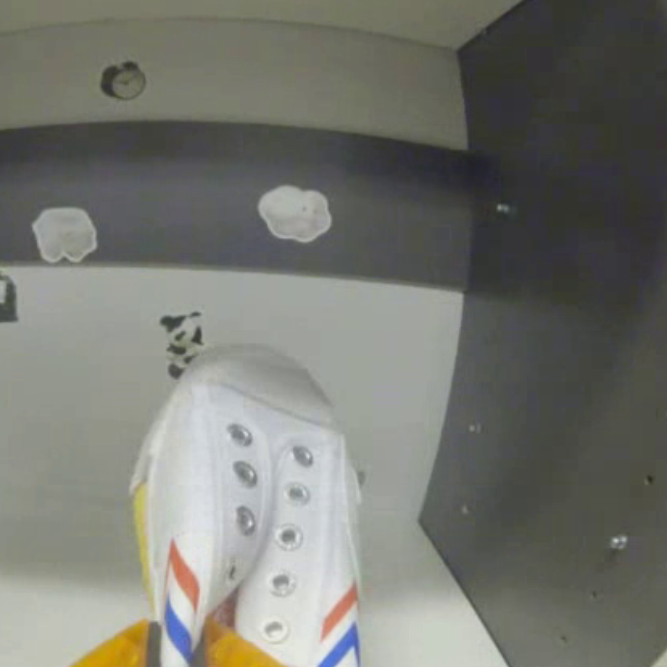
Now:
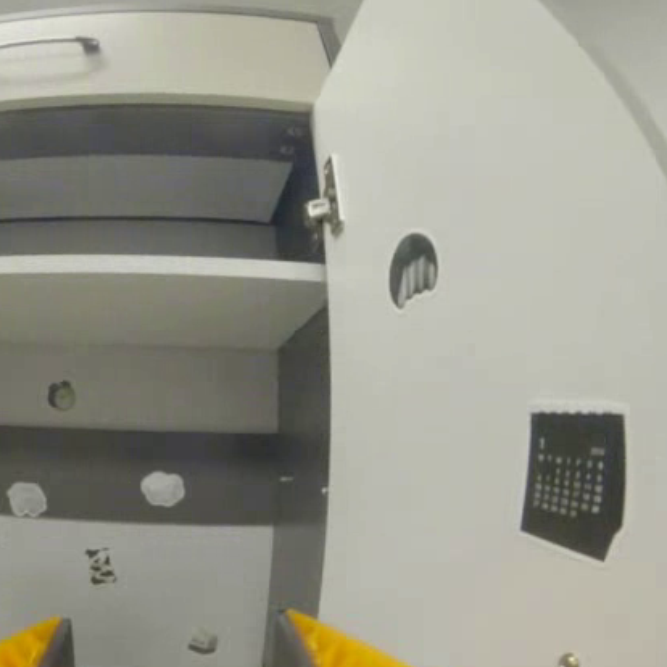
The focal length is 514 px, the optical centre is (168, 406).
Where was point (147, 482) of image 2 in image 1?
[268, 202]
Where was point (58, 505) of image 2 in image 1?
[117, 240]
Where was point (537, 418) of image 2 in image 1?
out of view
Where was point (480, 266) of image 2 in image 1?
out of view
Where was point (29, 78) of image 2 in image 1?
out of view
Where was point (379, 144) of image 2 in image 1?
out of view
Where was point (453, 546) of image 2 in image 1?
out of view
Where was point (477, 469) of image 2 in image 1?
out of view
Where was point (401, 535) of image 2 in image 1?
out of view
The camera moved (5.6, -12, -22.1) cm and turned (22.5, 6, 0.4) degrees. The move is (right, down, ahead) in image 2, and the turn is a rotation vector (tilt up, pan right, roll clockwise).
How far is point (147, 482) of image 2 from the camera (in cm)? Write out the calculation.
Match in image 1: (268, 202)
Lens distortion: too large to triangulate
Depth: about 58.7 cm
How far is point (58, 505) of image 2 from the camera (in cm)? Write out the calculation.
Match in image 1: (117, 240)
Lens distortion: too large to triangulate
Depth: about 58.3 cm
